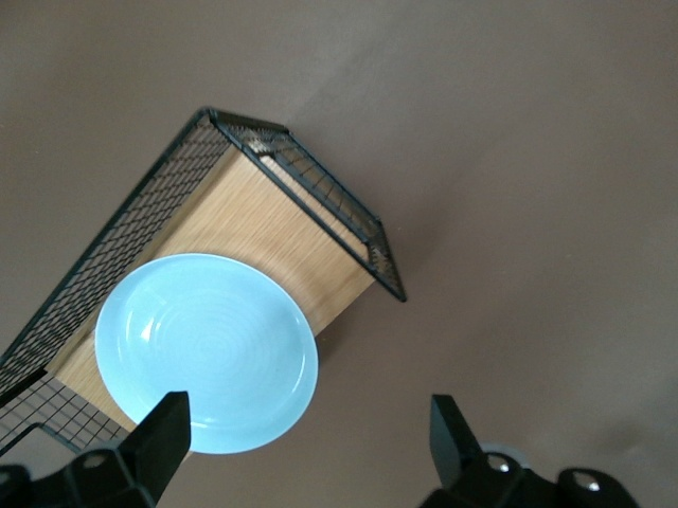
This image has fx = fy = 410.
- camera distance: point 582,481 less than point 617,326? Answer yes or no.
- Yes.
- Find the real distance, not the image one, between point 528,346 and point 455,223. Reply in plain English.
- Measured point to point, point 528,346 and point 455,223 are 189 mm apart.
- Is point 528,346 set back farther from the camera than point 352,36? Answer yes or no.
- Yes.
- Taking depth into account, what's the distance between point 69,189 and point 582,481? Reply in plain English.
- The segment joining point 69,189 and point 582,481 has a length of 555 mm.
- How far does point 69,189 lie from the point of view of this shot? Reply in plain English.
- The image puts point 69,189 at a depth of 480 mm.
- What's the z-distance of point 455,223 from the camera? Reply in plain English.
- Looking through the camera, point 455,223 is about 478 mm away.
